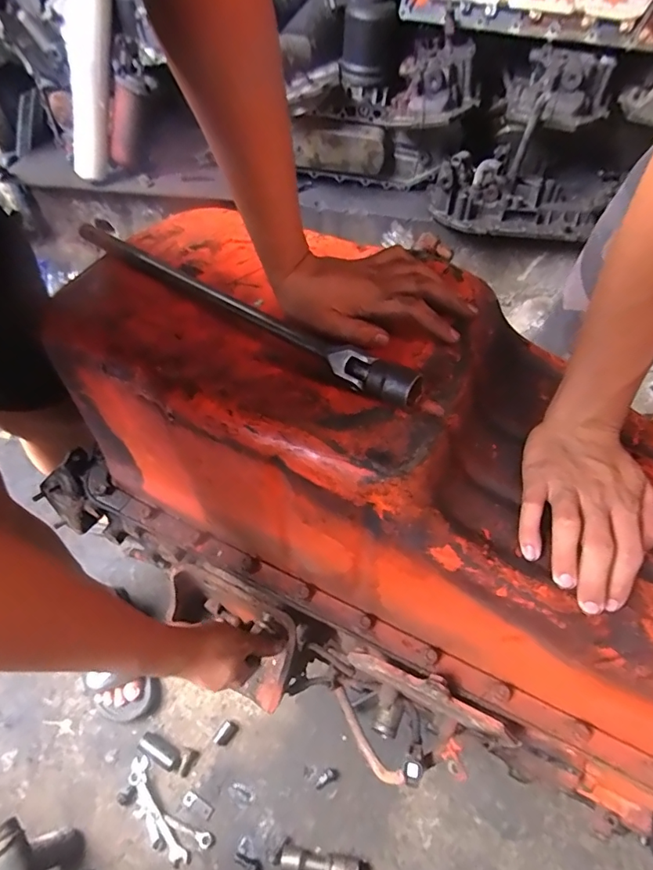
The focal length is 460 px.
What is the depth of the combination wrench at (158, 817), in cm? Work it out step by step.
Edges: (132, 772), (181, 865)
Real size across the view ≈ 18.6 cm
Apparent size = √((181 − 132)² + (865 − 772)²) = 105 px
Distance = focal length × real size / apparent size = 460 × 18.6 / 105 = 81.5 cm
